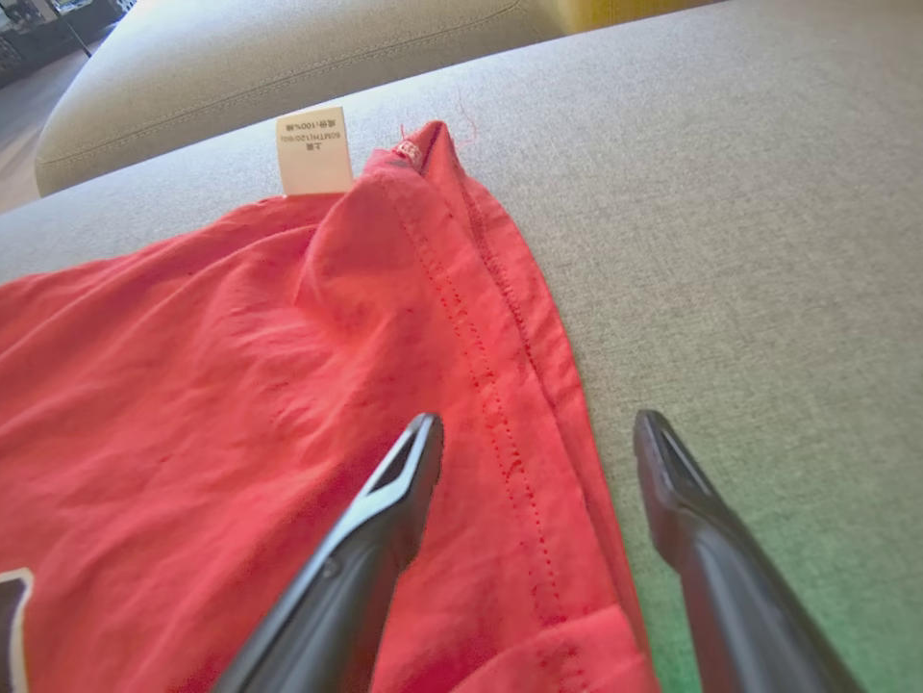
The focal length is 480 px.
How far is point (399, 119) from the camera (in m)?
0.239
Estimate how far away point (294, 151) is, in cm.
18.4
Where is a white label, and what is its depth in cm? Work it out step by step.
Position in the image: (311, 154)
Edge pixels: (278, 157), (348, 147)
Span in pixels = sqrt((348 - 278)**2 + (157 - 147)**2) = 71 px
Physical span ~ 2.8 cm
Distance = focal length * physical span / span in pixels = 480 * 2.8 / 71 = 18.9 cm
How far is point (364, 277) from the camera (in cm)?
14.8
